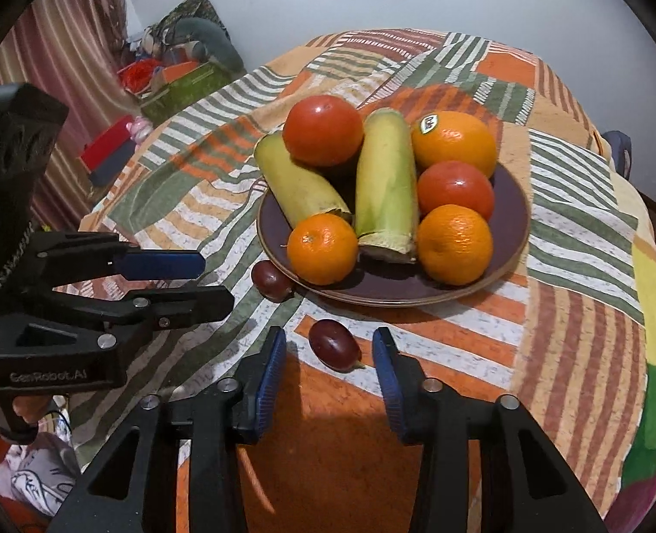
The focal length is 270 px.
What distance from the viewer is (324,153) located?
14.6cm

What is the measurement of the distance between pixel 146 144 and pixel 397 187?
418mm

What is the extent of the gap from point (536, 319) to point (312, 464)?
13.4 cm

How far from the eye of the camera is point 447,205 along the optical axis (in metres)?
0.112

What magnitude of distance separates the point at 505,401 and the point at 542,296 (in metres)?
0.093

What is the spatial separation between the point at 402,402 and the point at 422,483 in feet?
0.096

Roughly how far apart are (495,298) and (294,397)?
0.116 metres

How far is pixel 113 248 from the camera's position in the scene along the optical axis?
118mm

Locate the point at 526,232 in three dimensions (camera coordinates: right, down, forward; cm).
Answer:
(11.4, -2.0, 12.2)

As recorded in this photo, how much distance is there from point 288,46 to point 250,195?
141.6 cm

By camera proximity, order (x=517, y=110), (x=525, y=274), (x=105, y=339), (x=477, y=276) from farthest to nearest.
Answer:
(x=517, y=110) > (x=525, y=274) > (x=477, y=276) > (x=105, y=339)

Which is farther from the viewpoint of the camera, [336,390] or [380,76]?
[380,76]

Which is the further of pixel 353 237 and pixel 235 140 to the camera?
pixel 235 140

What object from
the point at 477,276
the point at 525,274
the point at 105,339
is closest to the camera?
the point at 105,339

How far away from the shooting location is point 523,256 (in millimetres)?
145

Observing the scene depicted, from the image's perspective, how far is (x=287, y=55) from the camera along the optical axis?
1.372ft

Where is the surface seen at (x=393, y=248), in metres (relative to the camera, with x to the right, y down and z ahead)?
(0.030, -0.008, 0.119)

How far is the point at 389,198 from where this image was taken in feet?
0.424

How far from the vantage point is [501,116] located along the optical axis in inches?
10.65

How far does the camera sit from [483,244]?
10.1cm

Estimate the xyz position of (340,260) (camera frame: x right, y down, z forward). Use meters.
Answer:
(0.006, -0.003, 0.118)

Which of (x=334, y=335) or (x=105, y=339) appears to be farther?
(x=334, y=335)

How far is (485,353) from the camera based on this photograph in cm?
11.1
